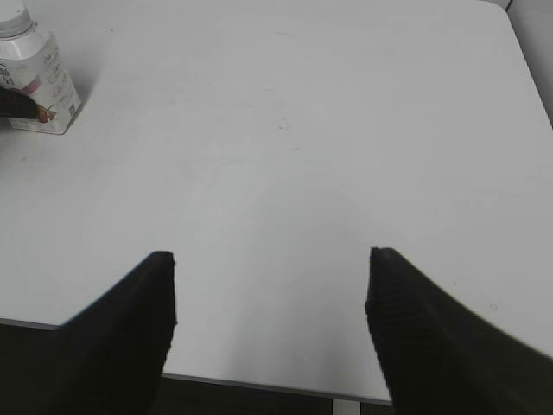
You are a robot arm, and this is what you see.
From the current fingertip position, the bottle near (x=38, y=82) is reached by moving 8.3 inches to the left, 0.1 inches up and 12.0 inches forward.
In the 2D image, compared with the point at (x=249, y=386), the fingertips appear higher.
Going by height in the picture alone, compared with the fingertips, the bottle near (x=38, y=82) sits higher.
